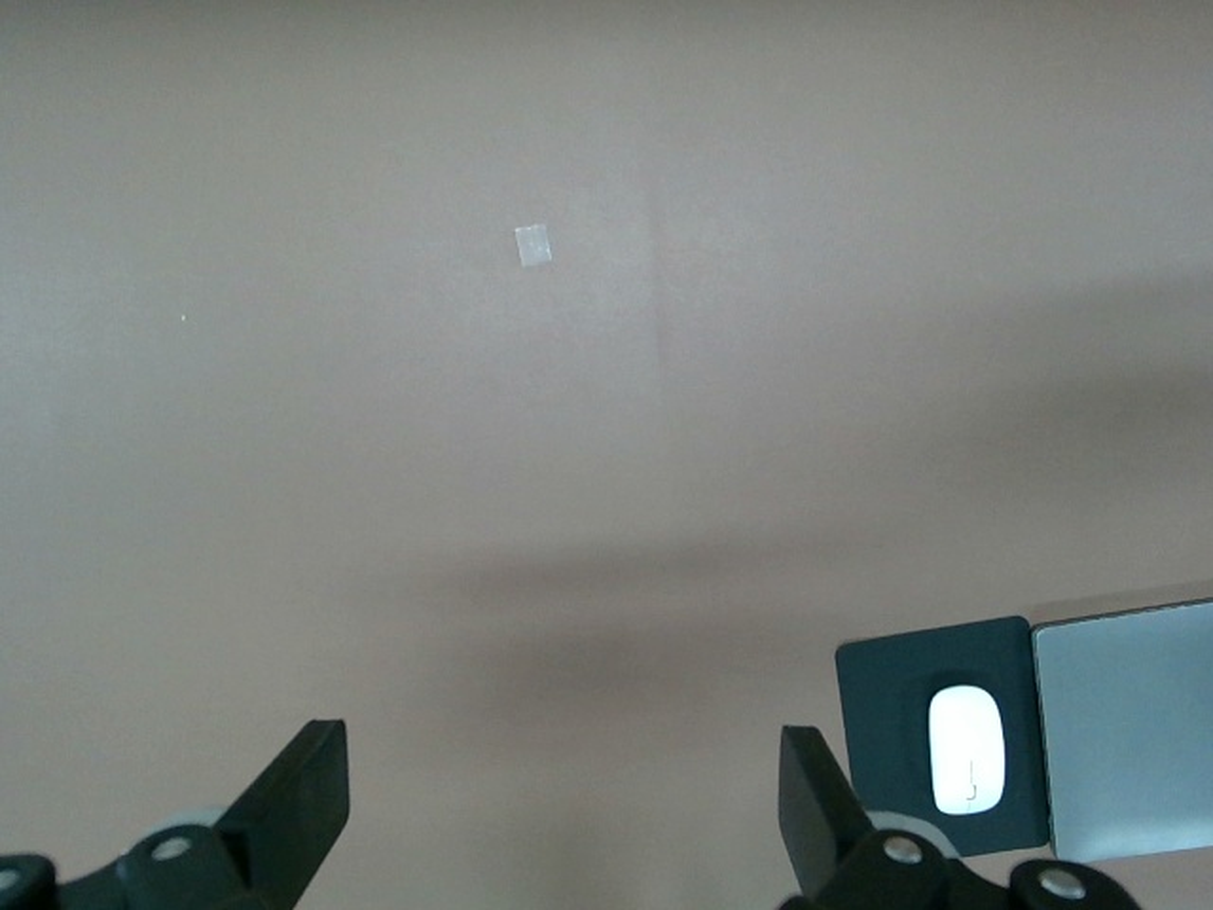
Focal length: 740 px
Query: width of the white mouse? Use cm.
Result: 5.9 cm
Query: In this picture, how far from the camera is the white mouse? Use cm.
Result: 60.1 cm
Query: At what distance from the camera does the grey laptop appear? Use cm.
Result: 60.2 cm
